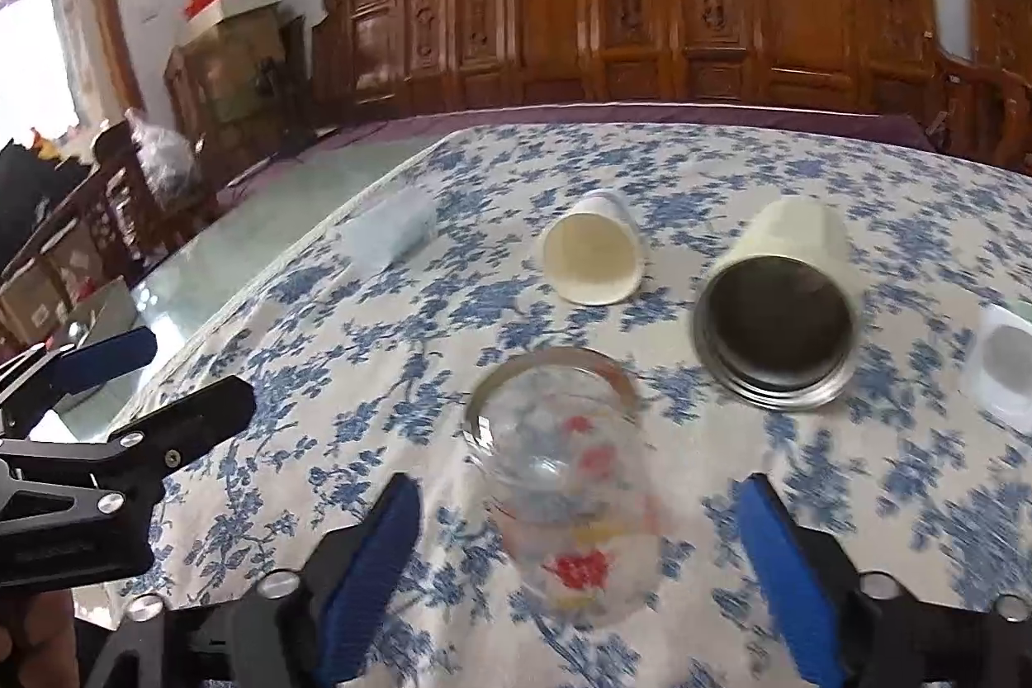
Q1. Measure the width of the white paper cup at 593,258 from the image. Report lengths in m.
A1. About 0.073 m

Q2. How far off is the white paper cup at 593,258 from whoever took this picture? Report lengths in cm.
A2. About 34.7 cm

